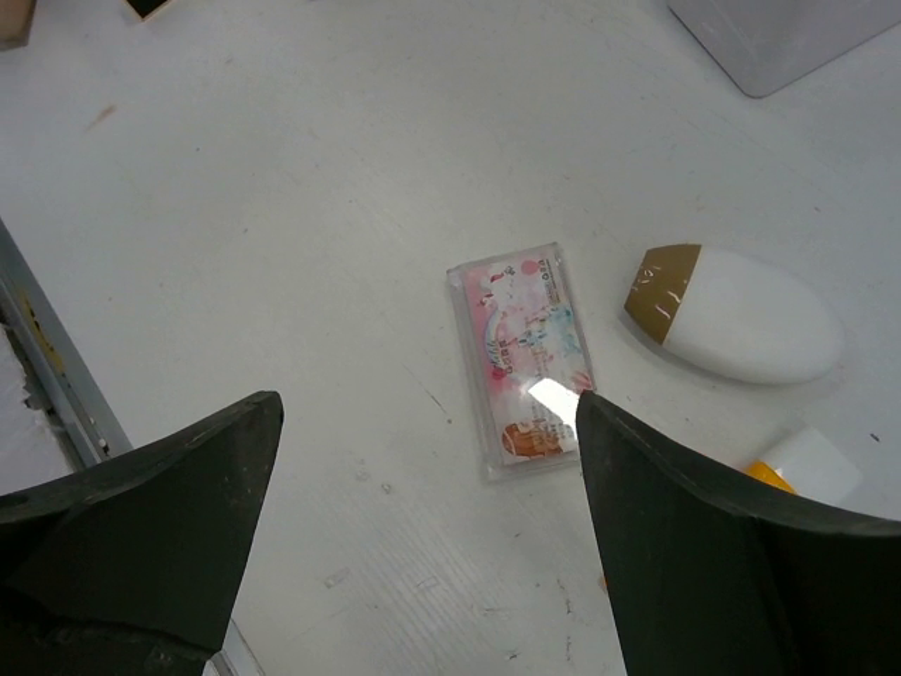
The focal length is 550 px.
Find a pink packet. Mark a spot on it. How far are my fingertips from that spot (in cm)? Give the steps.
Where the fingertips would meet: pixel (427, 407), depth ≈ 14.9 cm
Pink packet: pixel (518, 357), depth ≈ 28.3 cm
Forward = object depth − fingertip depth = 28.3 − 14.9 = 13.4 cm
Right of the fingertips ≈ 4.1 cm
Down from the fingertips ≈ -1.1 cm
Total distance = √(forward² + right² + down²) = √(13.4² + 4.1² + (-1.1)²) = 14.1 cm
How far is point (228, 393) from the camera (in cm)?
32.5
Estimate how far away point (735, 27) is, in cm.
29.2
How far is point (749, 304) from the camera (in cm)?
25.8
